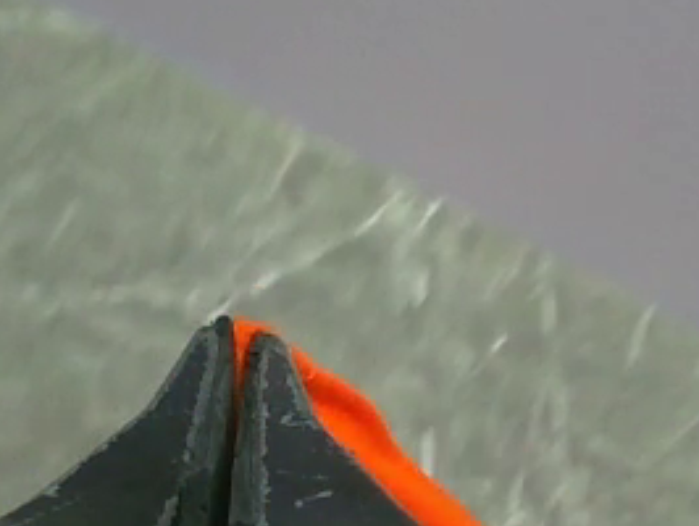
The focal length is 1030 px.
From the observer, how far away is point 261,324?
0.571 metres

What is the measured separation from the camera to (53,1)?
60.5 cm

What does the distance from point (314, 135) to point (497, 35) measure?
139 mm

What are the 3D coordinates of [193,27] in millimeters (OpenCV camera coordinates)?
(-94, -141, 608)

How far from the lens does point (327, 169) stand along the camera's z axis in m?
0.649

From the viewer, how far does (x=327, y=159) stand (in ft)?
2.146

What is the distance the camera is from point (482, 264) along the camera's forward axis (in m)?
0.678

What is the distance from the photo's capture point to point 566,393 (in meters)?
0.661

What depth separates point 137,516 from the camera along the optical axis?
0.081m

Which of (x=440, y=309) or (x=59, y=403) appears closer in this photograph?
(x=59, y=403)

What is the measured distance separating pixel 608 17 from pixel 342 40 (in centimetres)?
14.9

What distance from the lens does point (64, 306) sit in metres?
0.516

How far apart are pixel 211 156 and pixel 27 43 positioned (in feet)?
0.409

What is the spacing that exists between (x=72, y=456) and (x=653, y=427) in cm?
38.7

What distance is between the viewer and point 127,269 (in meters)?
0.545

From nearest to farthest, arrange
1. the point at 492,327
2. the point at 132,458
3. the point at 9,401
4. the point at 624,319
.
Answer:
the point at 132,458, the point at 9,401, the point at 492,327, the point at 624,319

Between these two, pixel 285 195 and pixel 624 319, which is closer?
pixel 285 195

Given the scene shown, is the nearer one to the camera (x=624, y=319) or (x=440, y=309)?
(x=440, y=309)

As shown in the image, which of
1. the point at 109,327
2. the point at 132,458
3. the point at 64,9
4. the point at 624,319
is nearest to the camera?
the point at 132,458

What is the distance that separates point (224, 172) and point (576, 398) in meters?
0.264

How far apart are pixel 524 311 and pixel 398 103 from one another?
160 mm

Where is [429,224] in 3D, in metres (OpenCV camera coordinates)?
(0.051, -0.025, 0.671)

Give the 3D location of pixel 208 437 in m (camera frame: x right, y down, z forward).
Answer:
(-0.014, 0.017, 0.103)
